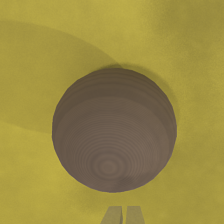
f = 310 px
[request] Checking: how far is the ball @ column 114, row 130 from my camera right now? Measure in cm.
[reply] 13.5 centimetres
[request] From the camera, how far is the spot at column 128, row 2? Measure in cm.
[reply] 16.9 centimetres
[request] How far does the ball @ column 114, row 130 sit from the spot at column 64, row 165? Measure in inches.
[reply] 1.4 inches
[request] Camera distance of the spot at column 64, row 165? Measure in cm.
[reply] 15.5 centimetres
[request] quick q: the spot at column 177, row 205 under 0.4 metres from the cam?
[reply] yes
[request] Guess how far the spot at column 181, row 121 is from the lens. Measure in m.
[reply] 0.200 metres
